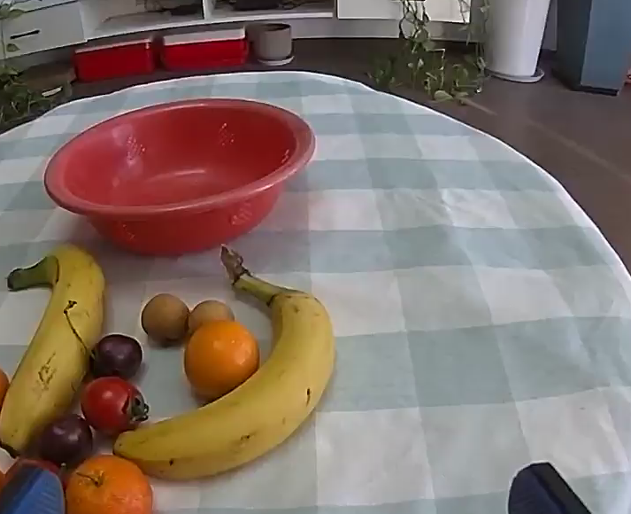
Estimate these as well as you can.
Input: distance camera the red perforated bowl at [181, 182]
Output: ~44.3 cm
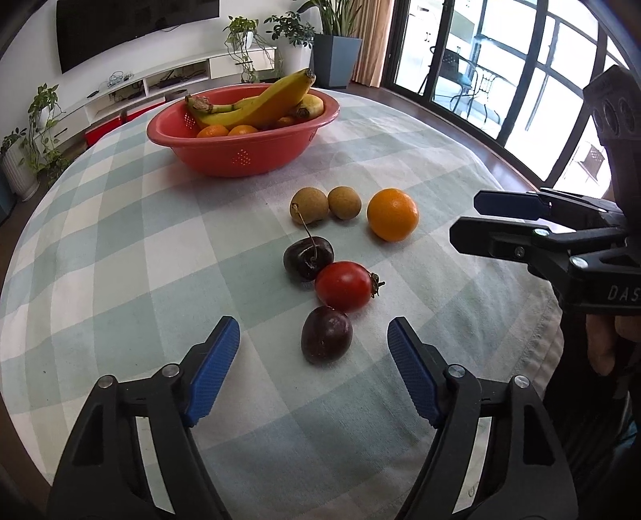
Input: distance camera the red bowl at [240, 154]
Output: ~17.8 cm
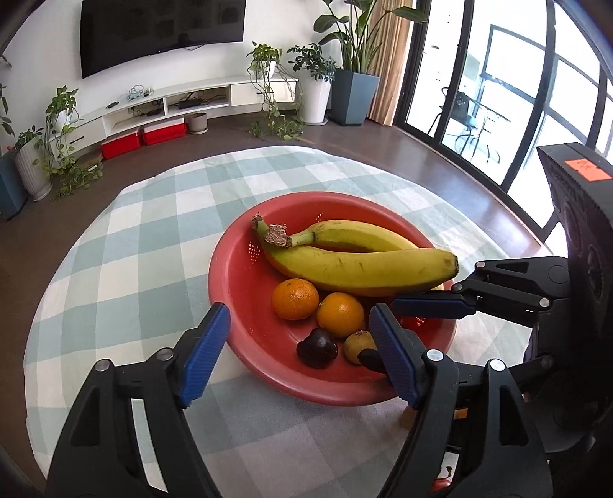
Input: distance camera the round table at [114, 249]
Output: ~22.4 cm
